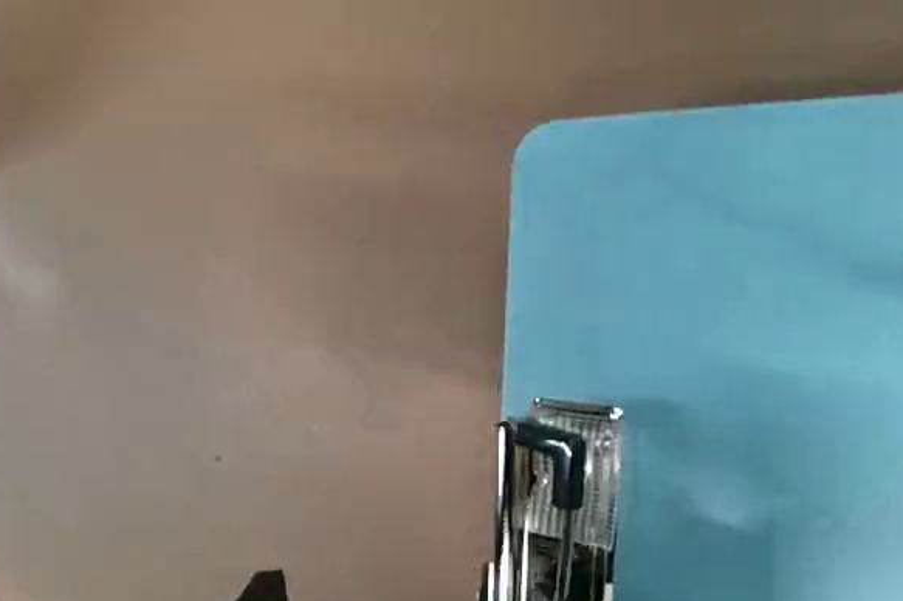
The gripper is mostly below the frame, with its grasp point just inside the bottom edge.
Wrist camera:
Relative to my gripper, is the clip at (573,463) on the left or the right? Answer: Hmm, right.
